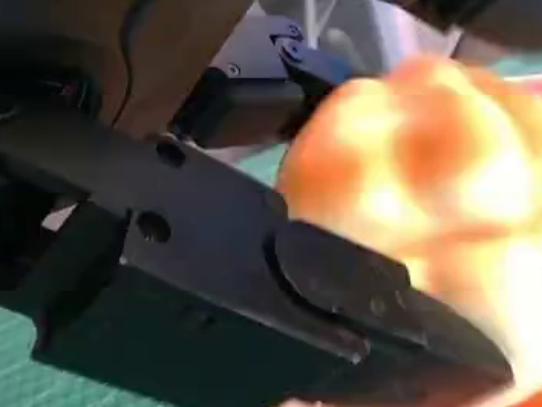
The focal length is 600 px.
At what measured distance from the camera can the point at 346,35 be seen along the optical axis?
1.299 meters

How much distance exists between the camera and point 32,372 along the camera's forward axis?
359 millimetres

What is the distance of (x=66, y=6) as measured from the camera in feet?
0.195

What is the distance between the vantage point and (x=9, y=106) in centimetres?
6.2

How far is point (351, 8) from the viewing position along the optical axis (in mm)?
1265

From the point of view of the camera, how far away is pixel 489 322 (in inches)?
3.58

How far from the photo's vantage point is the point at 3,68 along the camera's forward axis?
6.1 centimetres

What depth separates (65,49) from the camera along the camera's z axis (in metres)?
0.064

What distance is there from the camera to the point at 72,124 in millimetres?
66
